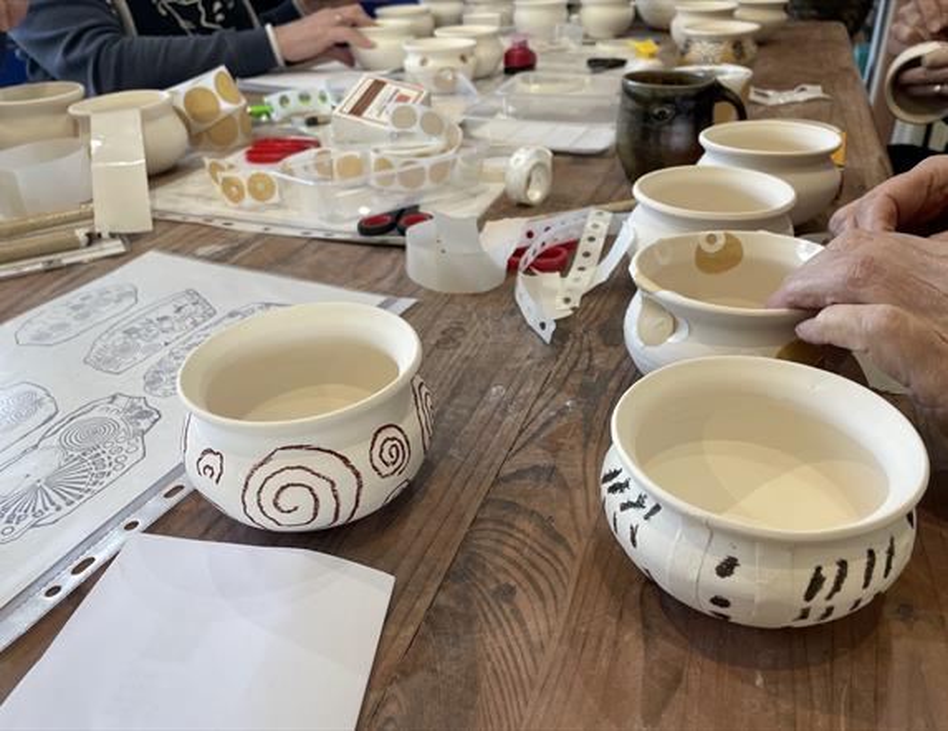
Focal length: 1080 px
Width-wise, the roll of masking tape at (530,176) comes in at 4.7 cm.
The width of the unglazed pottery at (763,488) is 12.6 cm.
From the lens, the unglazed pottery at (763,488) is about 54.4 cm away.
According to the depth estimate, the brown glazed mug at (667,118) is 84.2 cm from the camera.
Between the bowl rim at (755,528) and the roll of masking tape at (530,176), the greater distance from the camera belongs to the roll of masking tape.
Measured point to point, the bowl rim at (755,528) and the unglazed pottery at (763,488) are 9.8 cm apart.
